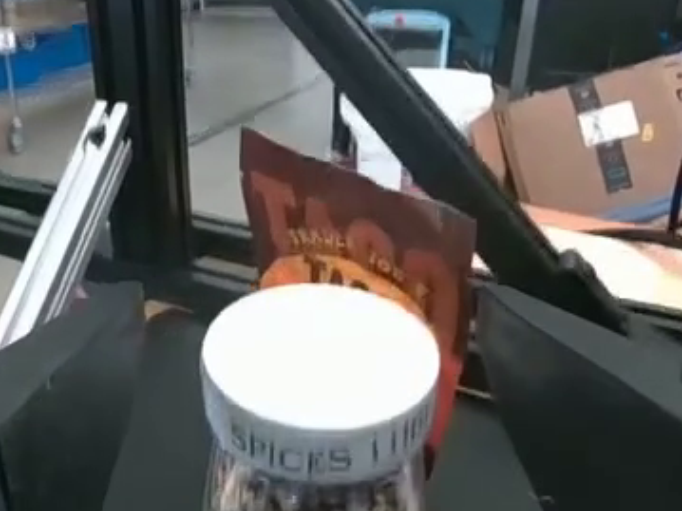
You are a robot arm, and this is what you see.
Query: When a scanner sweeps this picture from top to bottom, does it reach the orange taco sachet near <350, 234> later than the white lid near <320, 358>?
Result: no
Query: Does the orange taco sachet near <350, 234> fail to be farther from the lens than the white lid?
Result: no
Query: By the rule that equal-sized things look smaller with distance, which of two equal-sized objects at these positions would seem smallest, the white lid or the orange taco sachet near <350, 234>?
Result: the orange taco sachet
